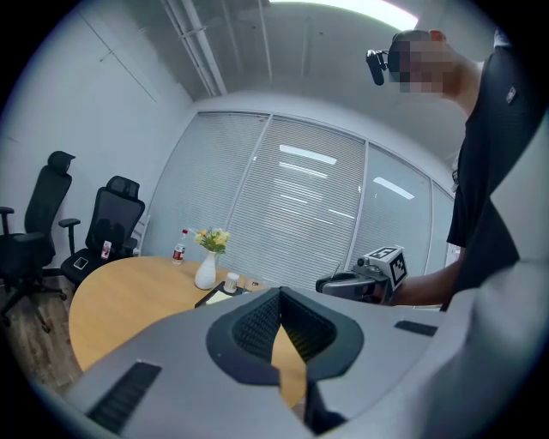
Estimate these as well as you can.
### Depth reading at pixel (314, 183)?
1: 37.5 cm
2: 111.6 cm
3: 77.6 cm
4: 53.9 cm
2

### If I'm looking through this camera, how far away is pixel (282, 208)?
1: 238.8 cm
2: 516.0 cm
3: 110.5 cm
3

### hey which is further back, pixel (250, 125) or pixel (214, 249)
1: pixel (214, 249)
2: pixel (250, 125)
2

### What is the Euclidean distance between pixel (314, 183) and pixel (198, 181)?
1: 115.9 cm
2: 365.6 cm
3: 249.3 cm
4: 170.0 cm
1

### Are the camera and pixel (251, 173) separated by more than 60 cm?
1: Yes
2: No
1

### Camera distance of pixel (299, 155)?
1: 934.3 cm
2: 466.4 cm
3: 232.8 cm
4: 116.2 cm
4

